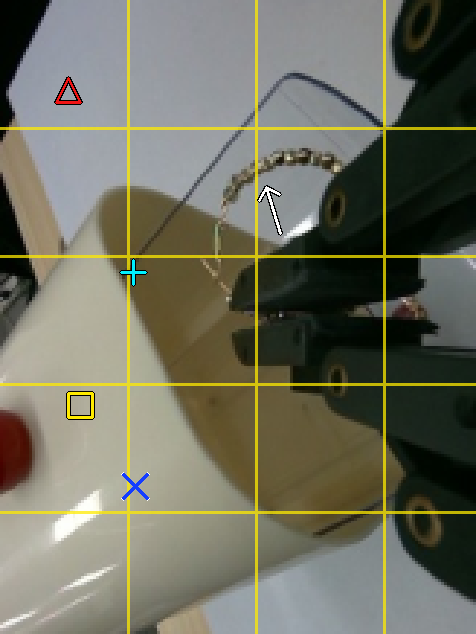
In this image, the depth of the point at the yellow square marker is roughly 11.0 centimeters.
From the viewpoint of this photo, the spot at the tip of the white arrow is 34.2 centimeters away.
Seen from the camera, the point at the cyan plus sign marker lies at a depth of 17.8 centimeters.
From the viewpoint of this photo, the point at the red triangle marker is 51.4 centimeters away.
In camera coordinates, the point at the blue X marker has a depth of 9.8 centimeters.
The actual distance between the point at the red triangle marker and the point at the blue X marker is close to 53.9 centimeters.
